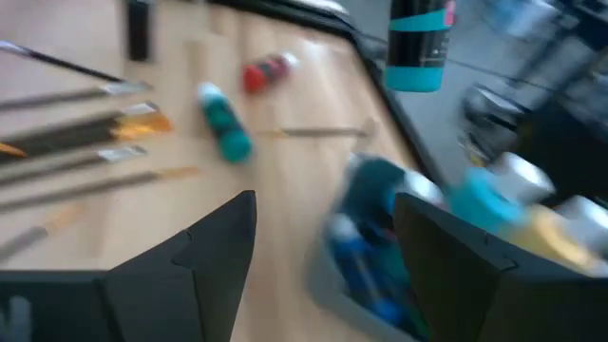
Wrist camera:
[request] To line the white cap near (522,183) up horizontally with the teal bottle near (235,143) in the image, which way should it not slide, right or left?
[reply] Right.
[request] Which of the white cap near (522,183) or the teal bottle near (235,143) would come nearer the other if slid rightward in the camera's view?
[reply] The teal bottle.
